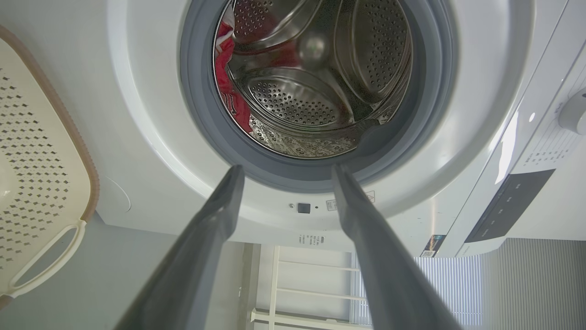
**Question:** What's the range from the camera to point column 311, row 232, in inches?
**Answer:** Approximately 16.3 inches.

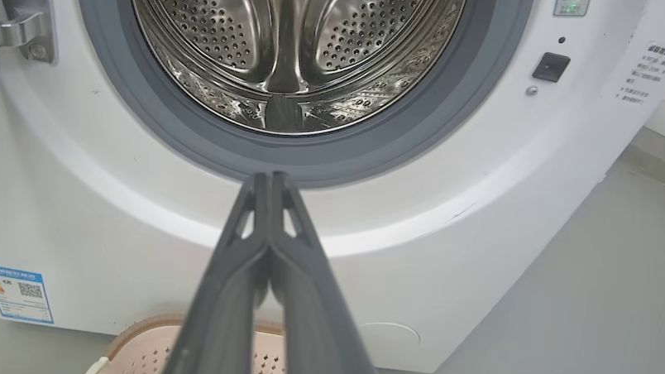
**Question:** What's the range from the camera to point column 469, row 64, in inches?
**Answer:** Approximately 13.7 inches.

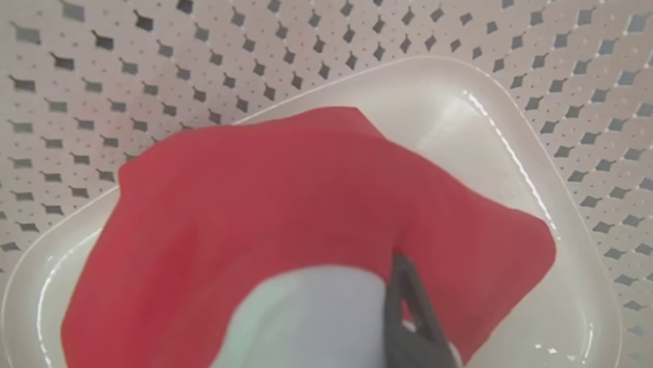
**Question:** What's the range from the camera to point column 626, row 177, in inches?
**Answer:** Approximately 7.7 inches.

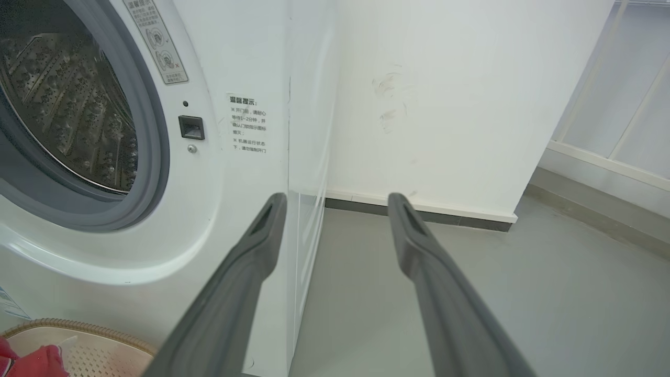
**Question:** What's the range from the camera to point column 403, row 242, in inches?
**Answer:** Approximately 3.5 inches.

